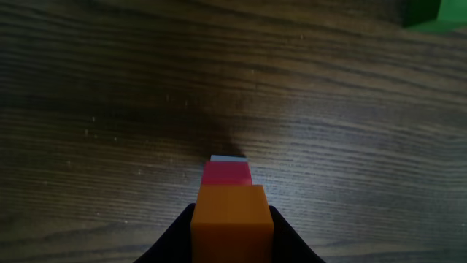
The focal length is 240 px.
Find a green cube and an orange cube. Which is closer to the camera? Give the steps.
Green cube: at (433, 15), depth ≈ 13.3 cm
Orange cube: at (232, 225), depth ≈ 7.5 cm
Compare the depths: 7.5 < 13.3
Answer: orange cube
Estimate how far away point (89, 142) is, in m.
0.167
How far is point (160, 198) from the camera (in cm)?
17.6
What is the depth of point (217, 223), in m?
0.075
